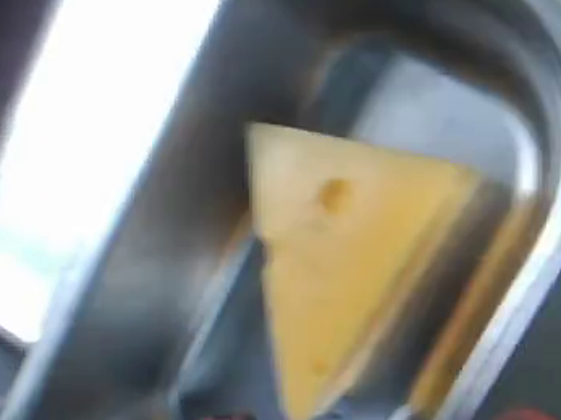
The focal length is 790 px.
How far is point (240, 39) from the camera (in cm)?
17.2
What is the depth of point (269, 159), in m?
0.187
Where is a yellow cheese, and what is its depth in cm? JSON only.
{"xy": [354, 218], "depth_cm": 18.1}
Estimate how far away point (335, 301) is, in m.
0.183
